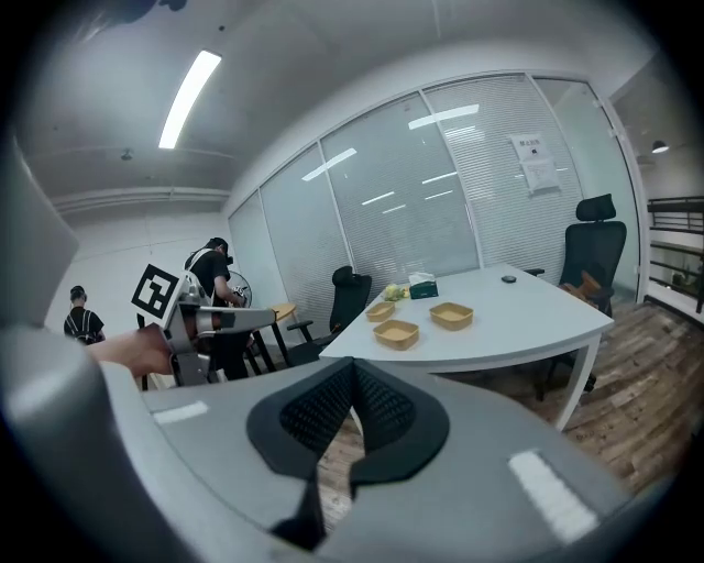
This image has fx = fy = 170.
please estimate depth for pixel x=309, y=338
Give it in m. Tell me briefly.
About 1.49 metres.
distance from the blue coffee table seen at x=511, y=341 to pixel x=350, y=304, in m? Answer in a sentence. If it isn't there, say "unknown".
unknown
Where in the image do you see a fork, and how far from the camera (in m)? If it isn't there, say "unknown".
unknown
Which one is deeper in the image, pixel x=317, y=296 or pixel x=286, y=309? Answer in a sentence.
Pixel x=317, y=296 lies farther out.
